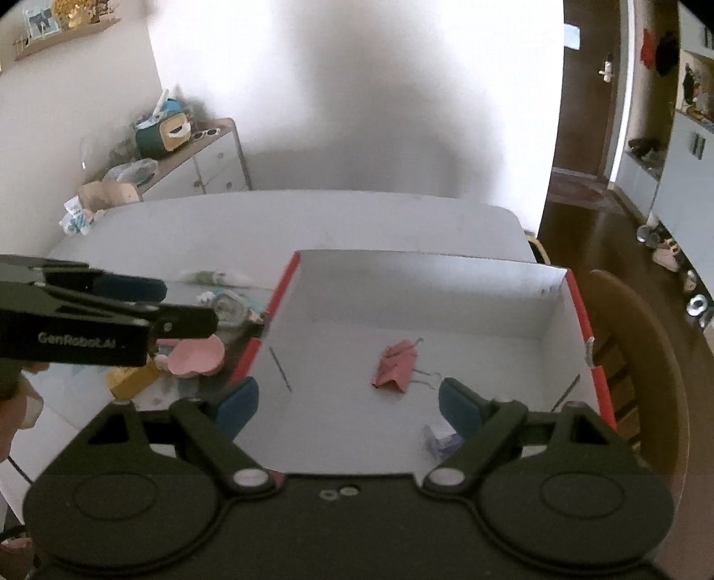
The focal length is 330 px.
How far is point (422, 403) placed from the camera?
0.30 metres

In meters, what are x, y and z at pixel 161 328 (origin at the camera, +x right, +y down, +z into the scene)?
(-0.080, 0.011, 0.124)

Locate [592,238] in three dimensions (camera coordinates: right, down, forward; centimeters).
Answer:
(153.5, -40.9, 166.5)

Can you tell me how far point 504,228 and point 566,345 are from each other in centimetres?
30.3

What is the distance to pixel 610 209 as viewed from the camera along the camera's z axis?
6.097 ft

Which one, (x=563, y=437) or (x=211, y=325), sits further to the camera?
(x=211, y=325)

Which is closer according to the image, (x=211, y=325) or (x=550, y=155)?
(x=211, y=325)

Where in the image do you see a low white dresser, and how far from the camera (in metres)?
(215, 156), 1.104 metres

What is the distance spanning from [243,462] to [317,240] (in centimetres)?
48.0

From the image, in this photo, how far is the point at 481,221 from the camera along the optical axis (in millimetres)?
519

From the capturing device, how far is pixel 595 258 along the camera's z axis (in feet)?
5.06

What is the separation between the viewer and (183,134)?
1.02 metres

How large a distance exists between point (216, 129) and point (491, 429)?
55.42 inches

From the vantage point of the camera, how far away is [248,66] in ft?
3.25

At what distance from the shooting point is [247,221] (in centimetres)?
59.2

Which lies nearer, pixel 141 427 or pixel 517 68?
pixel 141 427

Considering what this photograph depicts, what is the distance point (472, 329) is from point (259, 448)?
0.25 metres

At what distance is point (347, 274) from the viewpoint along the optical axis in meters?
0.33
